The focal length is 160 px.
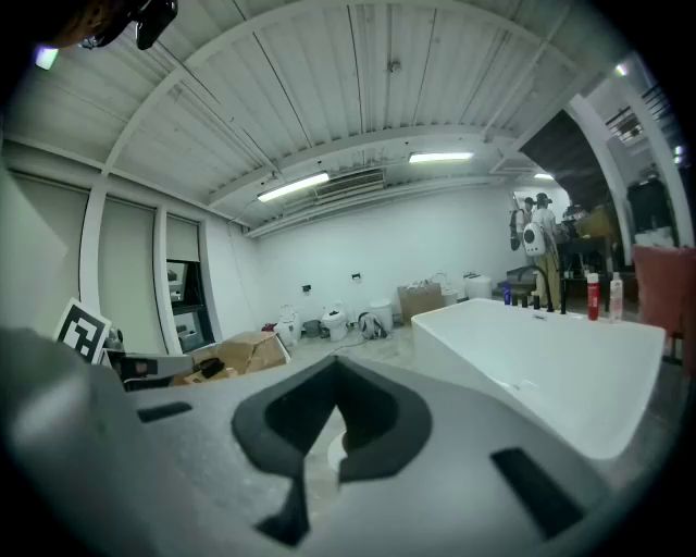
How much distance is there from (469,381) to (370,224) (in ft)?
10.96

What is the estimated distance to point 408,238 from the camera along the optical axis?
333.6cm

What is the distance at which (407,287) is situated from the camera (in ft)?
8.90

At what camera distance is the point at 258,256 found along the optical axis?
148.56 inches

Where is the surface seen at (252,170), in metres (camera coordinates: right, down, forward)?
(-1.272, -1.612, 2.048)

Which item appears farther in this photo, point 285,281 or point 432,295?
point 285,281

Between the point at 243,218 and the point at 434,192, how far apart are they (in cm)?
423.1

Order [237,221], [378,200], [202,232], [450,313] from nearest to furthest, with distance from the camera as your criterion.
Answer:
[450,313] → [202,232] → [237,221] → [378,200]

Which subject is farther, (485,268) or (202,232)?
(485,268)

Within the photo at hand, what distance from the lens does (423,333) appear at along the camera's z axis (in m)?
1.06

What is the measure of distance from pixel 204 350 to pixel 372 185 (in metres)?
3.66

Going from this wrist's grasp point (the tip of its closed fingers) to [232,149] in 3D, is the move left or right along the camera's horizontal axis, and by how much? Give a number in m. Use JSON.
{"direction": "left", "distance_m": 1.329}

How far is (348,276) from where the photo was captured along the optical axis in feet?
11.51

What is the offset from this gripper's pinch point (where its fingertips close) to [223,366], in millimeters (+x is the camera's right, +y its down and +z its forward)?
(-1012, 736, 1084)

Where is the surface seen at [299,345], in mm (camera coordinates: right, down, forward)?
(-724, 1283, 2946)

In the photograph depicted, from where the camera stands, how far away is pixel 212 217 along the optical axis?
2.53 m

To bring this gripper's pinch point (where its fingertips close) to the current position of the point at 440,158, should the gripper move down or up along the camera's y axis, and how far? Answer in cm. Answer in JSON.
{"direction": "up", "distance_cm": 192.1}

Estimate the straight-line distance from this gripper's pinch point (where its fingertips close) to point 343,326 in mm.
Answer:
3002

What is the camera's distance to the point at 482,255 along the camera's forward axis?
3075 mm

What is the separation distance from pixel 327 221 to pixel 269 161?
1980 mm

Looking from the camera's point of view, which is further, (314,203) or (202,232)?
(314,203)

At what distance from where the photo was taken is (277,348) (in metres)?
1.39

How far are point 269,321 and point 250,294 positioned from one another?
0.79 meters

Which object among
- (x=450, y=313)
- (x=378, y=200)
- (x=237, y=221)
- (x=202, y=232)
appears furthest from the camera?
(x=378, y=200)

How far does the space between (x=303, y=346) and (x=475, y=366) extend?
9.198 ft

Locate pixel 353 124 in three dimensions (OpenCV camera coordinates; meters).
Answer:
(0.206, -1.956, 1.645)

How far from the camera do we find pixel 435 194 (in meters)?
3.25
